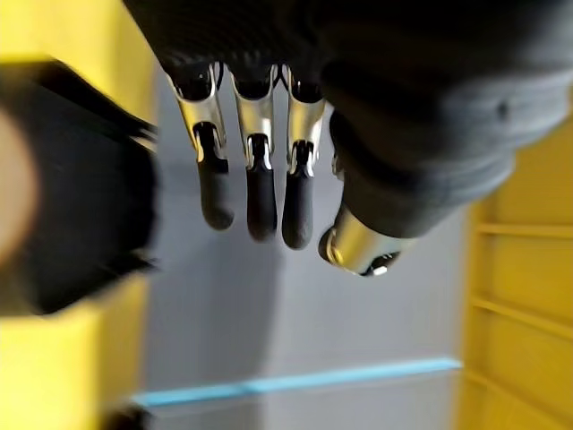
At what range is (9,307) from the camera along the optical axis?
14.6 centimetres

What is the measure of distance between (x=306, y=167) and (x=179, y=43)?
78 millimetres

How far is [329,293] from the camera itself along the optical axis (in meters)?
0.823

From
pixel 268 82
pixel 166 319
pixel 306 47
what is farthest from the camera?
pixel 166 319

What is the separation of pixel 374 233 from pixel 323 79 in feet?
0.142

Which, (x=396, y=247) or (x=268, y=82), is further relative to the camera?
(x=268, y=82)

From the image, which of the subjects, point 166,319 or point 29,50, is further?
point 166,319

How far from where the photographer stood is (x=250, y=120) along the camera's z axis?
12.6 centimetres

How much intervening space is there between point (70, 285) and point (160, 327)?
0.547 metres

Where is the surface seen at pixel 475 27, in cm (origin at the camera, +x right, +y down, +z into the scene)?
(2.6, -2.8, 3.8)

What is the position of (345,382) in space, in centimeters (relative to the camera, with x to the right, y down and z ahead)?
(15.8, 49.2, 84.2)

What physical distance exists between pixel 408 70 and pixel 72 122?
220 mm

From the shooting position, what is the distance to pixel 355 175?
0.065 meters

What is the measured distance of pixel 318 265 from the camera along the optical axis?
80.7cm

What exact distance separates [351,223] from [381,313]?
89.3 centimetres

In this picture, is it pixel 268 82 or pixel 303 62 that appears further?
pixel 268 82

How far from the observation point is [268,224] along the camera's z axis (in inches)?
5.84

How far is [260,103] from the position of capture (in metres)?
0.120

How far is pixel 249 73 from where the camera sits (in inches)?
4.10

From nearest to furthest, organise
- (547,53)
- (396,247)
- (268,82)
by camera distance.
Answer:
(547,53), (396,247), (268,82)

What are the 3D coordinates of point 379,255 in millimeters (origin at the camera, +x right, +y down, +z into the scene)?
(29, 11, 92)

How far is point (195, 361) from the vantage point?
69.5 centimetres

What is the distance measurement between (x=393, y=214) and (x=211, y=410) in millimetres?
847
